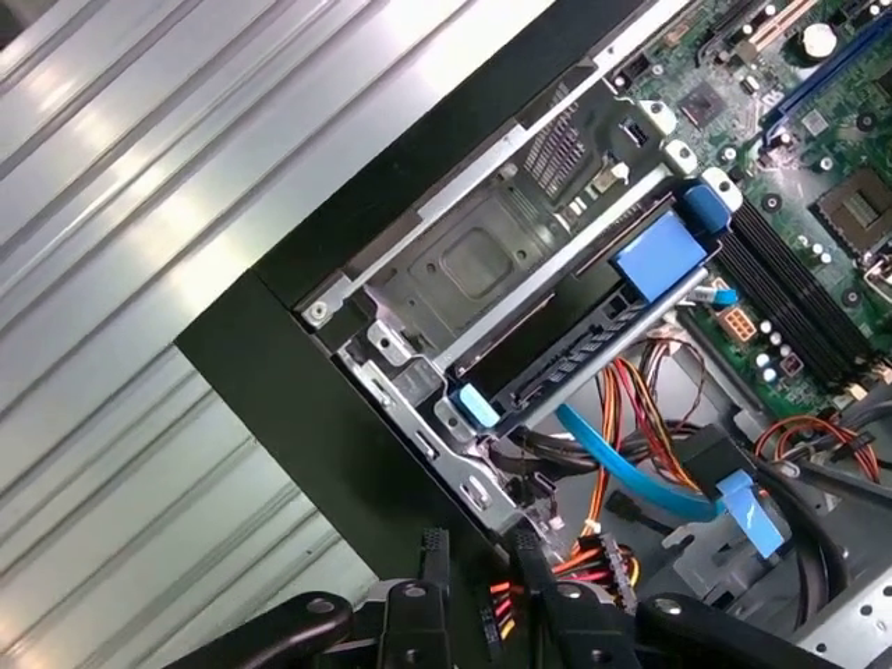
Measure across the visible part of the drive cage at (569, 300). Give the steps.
Real size ≈ 14.0 cm
Opposite edges: (411, 443), (715, 169)
Size in pixels = sqrt((715 - 411)^2 + (443 - 169)^2) = 409 px
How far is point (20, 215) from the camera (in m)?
0.351
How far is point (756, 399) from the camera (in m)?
0.338
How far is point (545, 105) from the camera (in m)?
0.180
